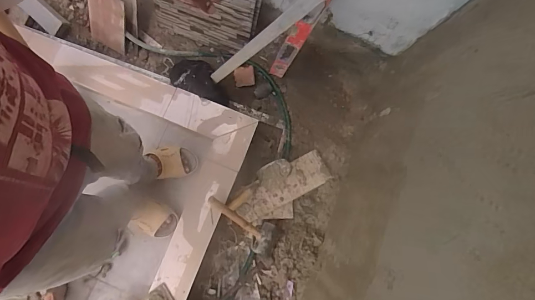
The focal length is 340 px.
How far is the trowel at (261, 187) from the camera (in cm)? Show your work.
Opposite edges: (292, 163), (243, 217)
Real size ≈ 26.4 cm
Size in pixels = sqrt((292 - 243)^2 + (217 - 163)^2) = 73 px
Distance from the camera = focal length * real size / size in pixels = 340 * 26.4 / 73 = 123.0 cm
